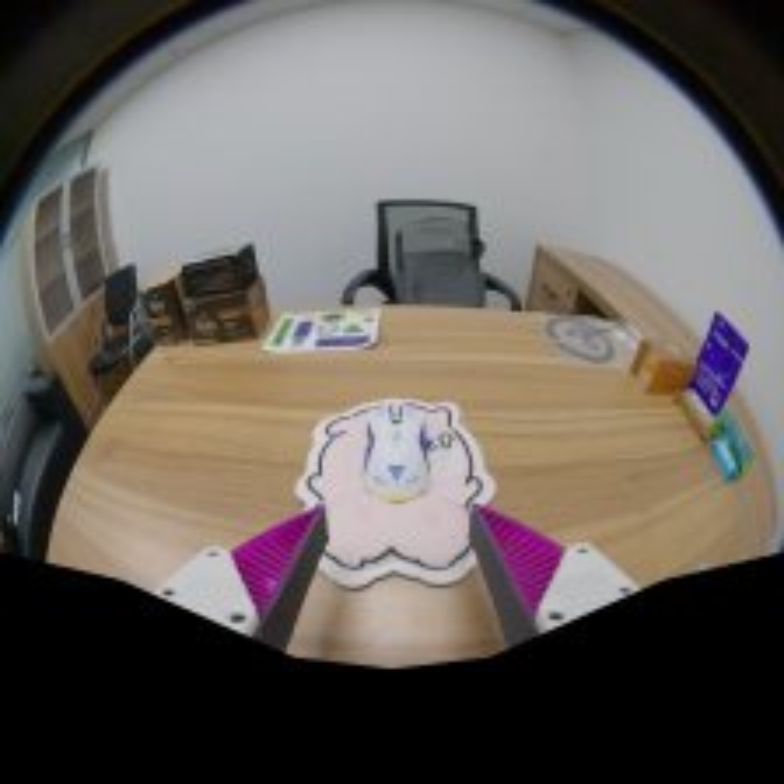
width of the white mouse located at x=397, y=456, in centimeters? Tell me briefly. Around 5.4 cm across.
